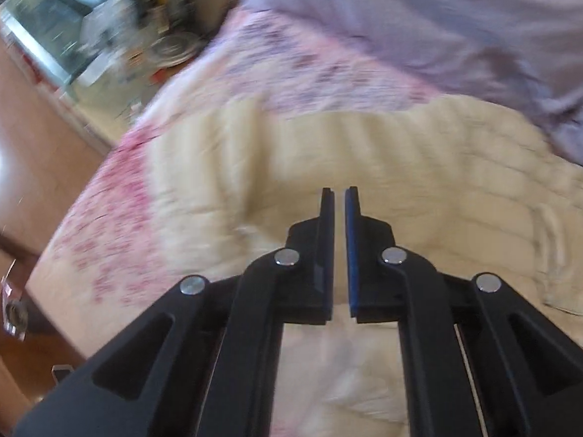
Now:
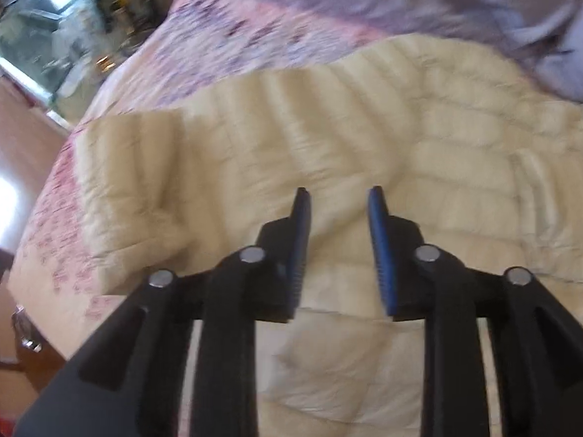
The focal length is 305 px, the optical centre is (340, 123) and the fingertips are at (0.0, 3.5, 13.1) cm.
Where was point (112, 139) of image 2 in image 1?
[195, 156]
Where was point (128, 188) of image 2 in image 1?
[213, 206]
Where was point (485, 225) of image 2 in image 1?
[511, 262]
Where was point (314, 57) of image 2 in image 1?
[380, 103]
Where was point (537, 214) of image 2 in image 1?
[550, 257]
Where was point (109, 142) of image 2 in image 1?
[191, 157]
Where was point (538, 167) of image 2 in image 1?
[553, 218]
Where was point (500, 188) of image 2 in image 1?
[523, 233]
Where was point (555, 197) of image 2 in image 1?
[564, 245]
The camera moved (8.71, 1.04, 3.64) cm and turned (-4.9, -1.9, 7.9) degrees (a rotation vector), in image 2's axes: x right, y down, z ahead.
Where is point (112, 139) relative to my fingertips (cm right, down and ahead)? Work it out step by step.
In image 1: (195, 156)
Lens distortion: too large to triangulate
Depth by eye: about 21.6 cm
Right of the camera: about -20.3 cm
Down from the camera: about 1.5 cm
From the fingertips = (right, down, depth) - fingertips = (-20.3, 1.5, 21.6) - (0.0, 3.5, 13.1) = (-20.3, -2.0, 8.5) cm
Between the fingers? no
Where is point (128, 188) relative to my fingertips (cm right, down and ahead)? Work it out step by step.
In image 1: (213, 206)
Lens distortion: too large to triangulate
Depth by eye: about 20.5 cm
Right of the camera: about -17.7 cm
Down from the camera: about 5.4 cm
From the fingertips = (right, down, depth) - fingertips = (-17.7, 5.4, 20.5) - (0.0, 3.5, 13.1) = (-17.7, 1.9, 7.4) cm
Between the fingers? no
